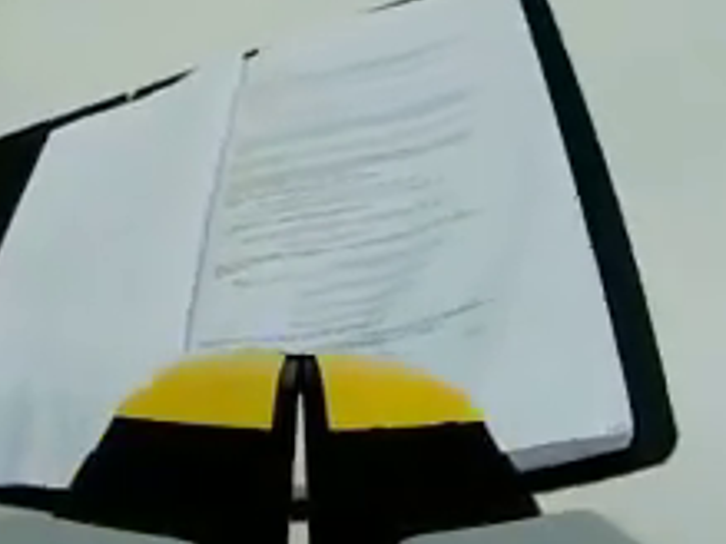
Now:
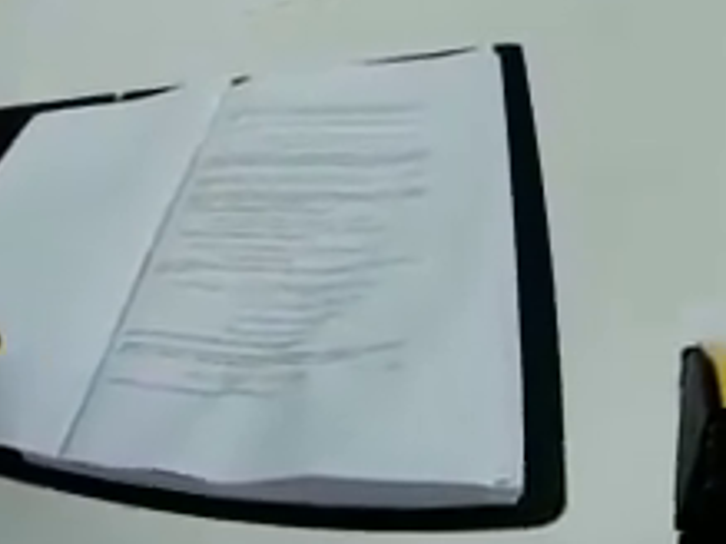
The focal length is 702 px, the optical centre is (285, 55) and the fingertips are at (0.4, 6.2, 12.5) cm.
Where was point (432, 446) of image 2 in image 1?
[534, 407]
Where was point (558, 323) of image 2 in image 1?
[632, 246]
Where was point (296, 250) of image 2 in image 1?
[351, 223]
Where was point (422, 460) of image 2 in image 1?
[525, 428]
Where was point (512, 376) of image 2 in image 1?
[598, 314]
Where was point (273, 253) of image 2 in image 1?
[328, 231]
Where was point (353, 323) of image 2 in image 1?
[426, 290]
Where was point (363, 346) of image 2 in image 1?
[441, 313]
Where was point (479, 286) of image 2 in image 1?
[545, 224]
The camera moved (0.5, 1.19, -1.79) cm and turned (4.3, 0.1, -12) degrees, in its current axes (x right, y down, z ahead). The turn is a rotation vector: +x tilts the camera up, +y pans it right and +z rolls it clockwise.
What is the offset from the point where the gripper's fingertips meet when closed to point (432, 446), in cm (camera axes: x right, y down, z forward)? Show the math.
Match in image 1: (534, 407)
Lens distortion: noticeable, but triangulation still works here
Without the rotation = (534, 407) rotated by (-4.3, -0.1, 12) degrees = (456, 522)
Parallax in y = 522 - 446 = 76 px
Pixels from centre = 522 - 55 = 467 px
Depth = (focal length * move down - pixels from centre * move ahead) / parallax = (702 * 1.19 - 467 * (-1.79)) / 76 = (835.38 - (-835.93)) / 76 = 1671.31 / 76 = 22.0 cm
Right of the camera ≈ 5.3 cm
Down from the camera ≈ 14.0 cm
From the fingertips = (right, down, depth) - fingertips = (5.3, 14.0, 22.0) - (0.4, 6.2, 12.5) = (4.9, 7.8, 9.5) cm
Between the fingers? no
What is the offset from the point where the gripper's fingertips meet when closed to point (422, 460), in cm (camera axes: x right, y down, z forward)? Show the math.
Match in image 1: (525, 428)
Lens distortion: noticeable, but triangulation still works here
Without the rotation = (525, 428) rotated by (-4.3, -0.1, 12) degrees = (443, 543)
Parallax in y = 543 - 460 = 83 px
Pixels from centre = 543 - 55 = 488 px
Depth = (focal length * move down - pixels from centre * move ahead) / parallax = (702 * 1.19 - 488 * (-1.79)) / 83 = (835.38 - (-873.52)) / 83 = 1708.9 / 83 = 20.6 cm
Right of the camera ≈ 4.6 cm
Down from the camera ≈ 13.7 cm
From the fingertips = (right, down, depth) - fingertips = (4.6, 13.7, 20.6) - (0.4, 6.2, 12.5) = (4.2, 7.5, 8.1) cm
Between the fingers? no
